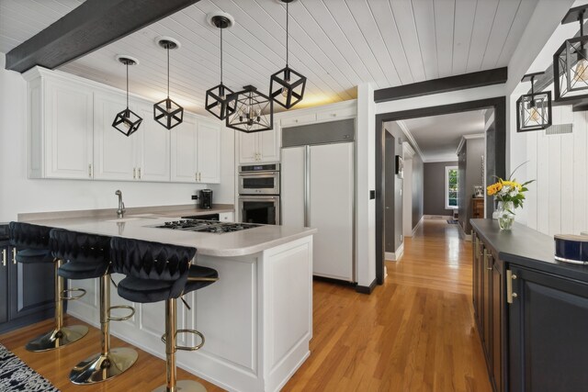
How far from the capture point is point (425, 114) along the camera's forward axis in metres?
3.29

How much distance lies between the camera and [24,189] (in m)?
2.68

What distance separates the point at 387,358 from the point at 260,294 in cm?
119

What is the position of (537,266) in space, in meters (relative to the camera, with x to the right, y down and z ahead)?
(0.96, 0.28, 1.08)

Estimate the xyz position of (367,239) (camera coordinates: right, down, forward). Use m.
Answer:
(0.89, 0.53, 3.30)

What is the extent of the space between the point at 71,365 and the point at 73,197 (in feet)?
6.09

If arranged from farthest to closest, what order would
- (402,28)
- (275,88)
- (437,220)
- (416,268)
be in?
(437,220), (416,268), (275,88), (402,28)

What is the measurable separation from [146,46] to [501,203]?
3.24 m

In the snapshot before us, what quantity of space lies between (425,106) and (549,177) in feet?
4.71

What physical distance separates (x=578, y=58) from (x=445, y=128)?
5320mm

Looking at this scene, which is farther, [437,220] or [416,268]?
[437,220]

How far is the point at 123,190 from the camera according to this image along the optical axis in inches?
139

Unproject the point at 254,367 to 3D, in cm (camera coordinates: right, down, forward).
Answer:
(-23, 102, 161)

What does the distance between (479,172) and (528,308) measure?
6693 millimetres

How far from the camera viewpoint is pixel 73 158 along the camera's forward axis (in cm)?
279

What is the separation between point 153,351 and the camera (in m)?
2.06

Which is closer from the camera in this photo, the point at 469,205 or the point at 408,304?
the point at 408,304

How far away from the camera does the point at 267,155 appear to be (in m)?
4.09

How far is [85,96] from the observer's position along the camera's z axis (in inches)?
113

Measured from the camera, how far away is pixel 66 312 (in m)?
2.75

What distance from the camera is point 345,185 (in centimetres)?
348

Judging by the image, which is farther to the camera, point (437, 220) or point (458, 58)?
point (437, 220)

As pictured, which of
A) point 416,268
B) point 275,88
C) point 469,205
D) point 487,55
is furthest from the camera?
point 469,205
